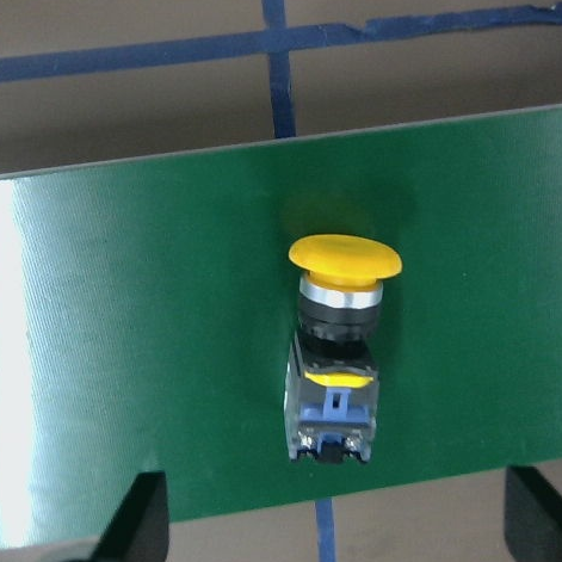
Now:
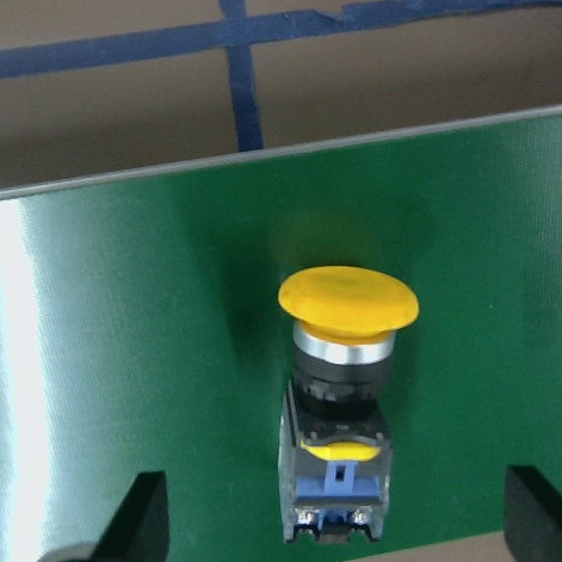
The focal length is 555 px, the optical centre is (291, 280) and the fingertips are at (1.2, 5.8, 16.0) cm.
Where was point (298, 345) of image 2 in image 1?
[304, 294]
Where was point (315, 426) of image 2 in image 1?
[317, 360]
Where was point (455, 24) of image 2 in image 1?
[460, 38]
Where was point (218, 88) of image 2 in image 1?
[260, 87]
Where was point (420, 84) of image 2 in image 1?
[429, 87]
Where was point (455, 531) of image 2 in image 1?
[434, 471]
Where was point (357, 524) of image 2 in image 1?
[349, 450]
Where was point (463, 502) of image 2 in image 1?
[441, 446]
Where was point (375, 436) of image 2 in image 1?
[365, 368]
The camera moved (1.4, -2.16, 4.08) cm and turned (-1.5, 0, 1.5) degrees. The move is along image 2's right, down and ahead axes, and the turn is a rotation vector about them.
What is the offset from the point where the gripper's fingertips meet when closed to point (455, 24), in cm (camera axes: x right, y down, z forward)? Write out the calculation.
Same point in image 1: (460, 38)
Lens distortion: small
Corrected for the turn = (460, 38) rotated by (1.5, 0, -1.5) degrees = (455, 16)
Shift in y = 16 - 24 = -8 px, too small to triangulate
Estimated depth ~ 22.1 cm
Right of the camera = (x - centre x) * depth / focal length = (455 - 291) * 22.1 / 555 = 6.5 cm
Down from the camera = (y - centre y) * depth / focal length = (24 - 280) * 22.1 / 555 = -10.2 cm
Offset = (right, down, depth) - fingertips = (6.5, -10.2, 22.1) - (1.2, 5.8, 16.0) = (5.3, -16.0, 6.1) cm
Would closing now pinch that exact spot? no
